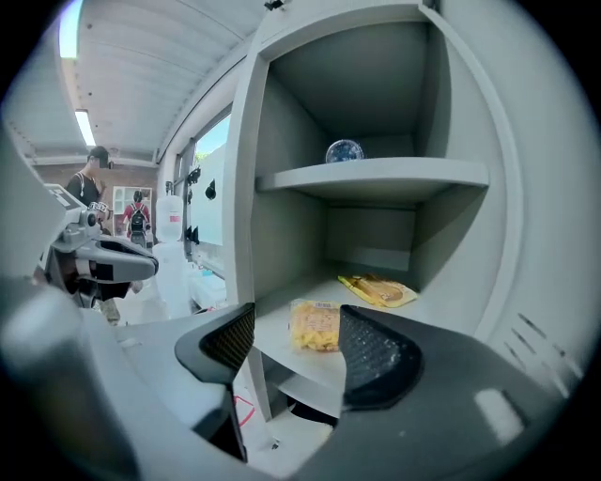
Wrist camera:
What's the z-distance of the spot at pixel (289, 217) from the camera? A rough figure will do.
297mm.
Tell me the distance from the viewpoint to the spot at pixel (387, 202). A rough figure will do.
372mm.
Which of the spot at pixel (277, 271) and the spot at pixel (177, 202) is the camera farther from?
The spot at pixel (177, 202).
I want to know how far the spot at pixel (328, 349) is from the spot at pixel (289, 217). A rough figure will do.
240mm.
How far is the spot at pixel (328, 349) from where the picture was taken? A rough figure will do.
140mm.
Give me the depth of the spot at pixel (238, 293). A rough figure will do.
168mm.
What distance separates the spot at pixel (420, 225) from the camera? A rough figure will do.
314mm.
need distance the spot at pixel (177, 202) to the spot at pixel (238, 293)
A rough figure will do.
1497mm.
